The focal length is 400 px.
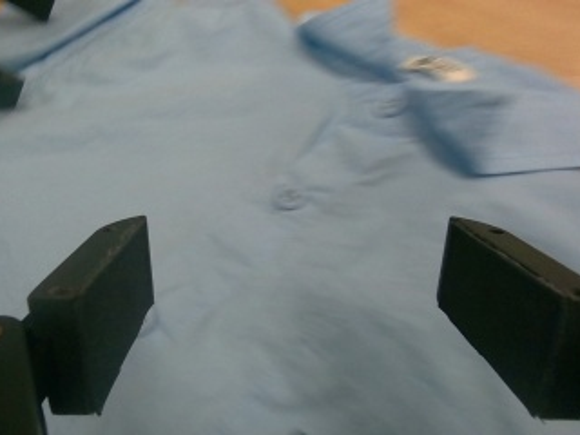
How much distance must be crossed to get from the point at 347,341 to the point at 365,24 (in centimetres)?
19.0

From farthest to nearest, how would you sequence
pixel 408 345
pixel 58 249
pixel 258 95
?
pixel 258 95, pixel 58 249, pixel 408 345

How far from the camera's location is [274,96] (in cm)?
20.7

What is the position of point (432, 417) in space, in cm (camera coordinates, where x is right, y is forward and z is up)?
(4.4, 12.7, -6.3)

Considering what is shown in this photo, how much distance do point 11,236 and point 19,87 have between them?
0.284ft

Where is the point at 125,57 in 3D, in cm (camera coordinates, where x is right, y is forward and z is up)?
(-9.9, 22.9, 9.7)

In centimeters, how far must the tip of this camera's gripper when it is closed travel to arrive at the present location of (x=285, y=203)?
5.9

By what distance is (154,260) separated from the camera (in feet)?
0.513

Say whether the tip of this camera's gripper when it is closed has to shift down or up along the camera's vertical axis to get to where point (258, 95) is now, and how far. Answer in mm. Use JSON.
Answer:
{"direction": "up", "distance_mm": 71}

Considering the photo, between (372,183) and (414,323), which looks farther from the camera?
(372,183)

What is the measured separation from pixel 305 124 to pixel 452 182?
0.238 ft

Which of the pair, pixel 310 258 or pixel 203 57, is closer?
pixel 310 258

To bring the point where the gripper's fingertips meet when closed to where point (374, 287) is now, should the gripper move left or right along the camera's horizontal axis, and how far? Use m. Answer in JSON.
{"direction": "right", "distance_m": 0.031}

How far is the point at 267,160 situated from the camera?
0.184 metres

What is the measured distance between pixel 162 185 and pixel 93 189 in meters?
0.033

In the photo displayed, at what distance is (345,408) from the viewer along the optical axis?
12.8 cm

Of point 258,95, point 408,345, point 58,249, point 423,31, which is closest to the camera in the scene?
point 408,345

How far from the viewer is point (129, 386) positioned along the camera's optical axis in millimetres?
131

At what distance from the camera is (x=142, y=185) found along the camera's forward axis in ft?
0.580

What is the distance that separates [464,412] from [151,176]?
0.502 feet

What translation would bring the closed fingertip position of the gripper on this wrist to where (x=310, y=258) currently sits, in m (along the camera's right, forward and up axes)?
(0.008, 0.044, -0.010)

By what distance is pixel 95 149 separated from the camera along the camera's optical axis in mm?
190

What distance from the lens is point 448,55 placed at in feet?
0.728

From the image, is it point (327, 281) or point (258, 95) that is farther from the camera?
point (258, 95)

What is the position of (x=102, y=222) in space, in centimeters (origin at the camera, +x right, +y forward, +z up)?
(-8.2, 16.7, -0.2)

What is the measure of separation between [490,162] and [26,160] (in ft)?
0.723

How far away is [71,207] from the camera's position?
0.171 meters
